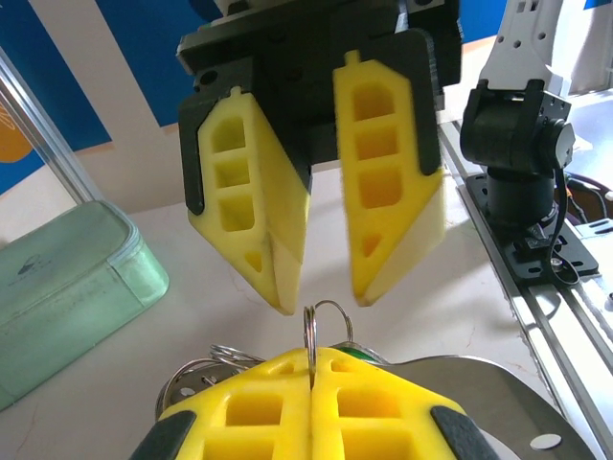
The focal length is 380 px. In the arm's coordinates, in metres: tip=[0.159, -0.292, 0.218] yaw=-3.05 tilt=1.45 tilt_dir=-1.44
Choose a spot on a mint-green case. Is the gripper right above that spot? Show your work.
Mint-green case: pixel (83, 273)
Going straight down, the gripper lands: below the picture
Offset right in the picture ≈ -0.303 m
Offset up in the picture ≈ 0.270 m
Picture right, in the arm's axes = (cos(yaw), sin(yaw)) = (cos(-3.05), sin(-3.05)) = (-0.996, -0.091)
Picture up, in the arm's axes = (-sin(yaw), cos(yaw)) = (0.091, -0.996)
Move = offset right × picture right + offset up × picture up = -0.303 × (-0.996, -0.091) + 0.270 × (0.091, -0.996) = (0.326, -0.241) m
Target = tip + move = (0.159, -0.292) + (0.326, -0.241) = (0.485, -0.533) m
Distance to move = √(0.326² + (-0.241)²) = 0.405 m
Lined up (within 0.02 m)? 0.405 ≥ 0.02, so no
